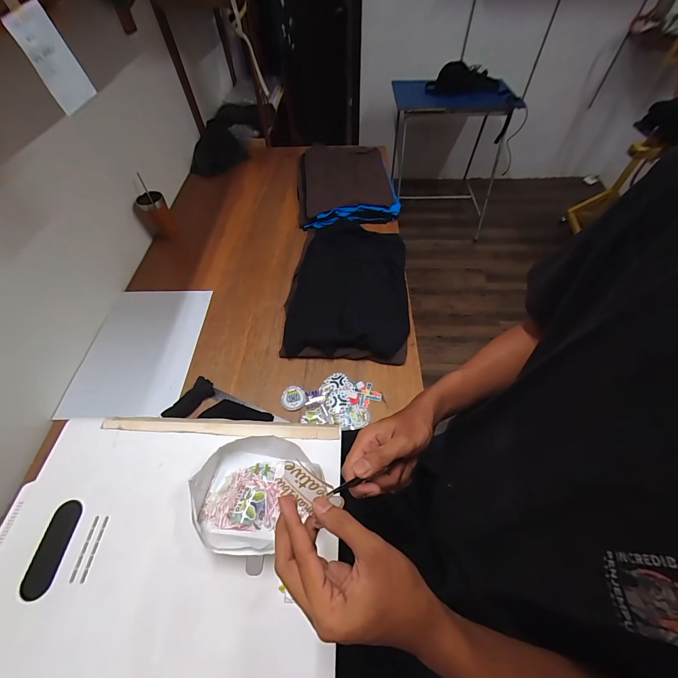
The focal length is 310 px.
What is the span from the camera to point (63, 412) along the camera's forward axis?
2.502 ft

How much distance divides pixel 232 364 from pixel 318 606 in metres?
0.664

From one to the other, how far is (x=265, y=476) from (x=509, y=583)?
1.155ft

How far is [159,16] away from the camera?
1146mm

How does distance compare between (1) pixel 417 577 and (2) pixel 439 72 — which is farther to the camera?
(2) pixel 439 72

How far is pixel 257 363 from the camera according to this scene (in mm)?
837

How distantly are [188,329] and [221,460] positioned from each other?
53.0cm

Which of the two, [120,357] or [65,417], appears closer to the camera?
[65,417]

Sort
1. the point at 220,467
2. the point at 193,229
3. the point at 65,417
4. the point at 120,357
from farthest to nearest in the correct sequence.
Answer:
the point at 193,229 > the point at 120,357 > the point at 65,417 > the point at 220,467

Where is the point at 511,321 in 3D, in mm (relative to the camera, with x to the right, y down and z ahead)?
(1028, -105, 1879)

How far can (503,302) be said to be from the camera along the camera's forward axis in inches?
77.84

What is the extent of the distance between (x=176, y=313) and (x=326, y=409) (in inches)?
21.90

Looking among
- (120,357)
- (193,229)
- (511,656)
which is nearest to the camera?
(511,656)

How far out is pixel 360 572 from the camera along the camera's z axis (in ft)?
0.826

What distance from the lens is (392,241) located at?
1108 millimetres

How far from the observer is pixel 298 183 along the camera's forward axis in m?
1.359

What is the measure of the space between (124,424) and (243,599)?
0.356 m

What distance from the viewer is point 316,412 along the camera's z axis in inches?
29.94

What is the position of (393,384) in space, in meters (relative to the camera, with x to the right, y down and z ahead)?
(0.140, 0.117, 0.808)

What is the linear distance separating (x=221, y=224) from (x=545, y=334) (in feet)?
3.603

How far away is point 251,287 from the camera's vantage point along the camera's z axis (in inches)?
39.40

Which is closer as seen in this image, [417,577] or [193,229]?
[417,577]

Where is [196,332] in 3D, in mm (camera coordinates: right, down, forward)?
(-425, -21, 935)
